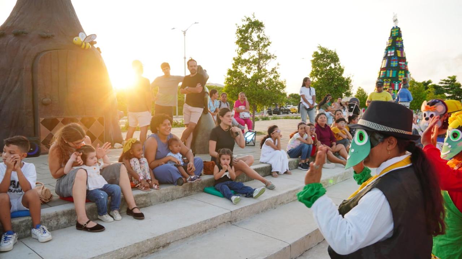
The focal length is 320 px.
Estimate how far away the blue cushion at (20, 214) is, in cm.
334.0
